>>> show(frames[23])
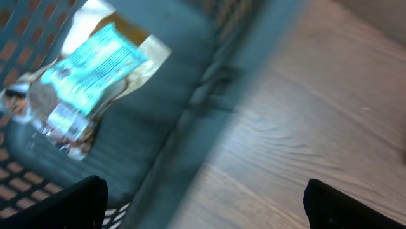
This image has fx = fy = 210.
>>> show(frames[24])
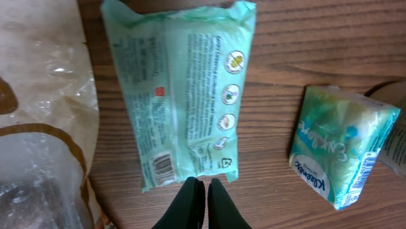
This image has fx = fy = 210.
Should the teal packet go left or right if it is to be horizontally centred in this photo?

Left

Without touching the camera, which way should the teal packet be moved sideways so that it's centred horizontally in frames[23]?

Right

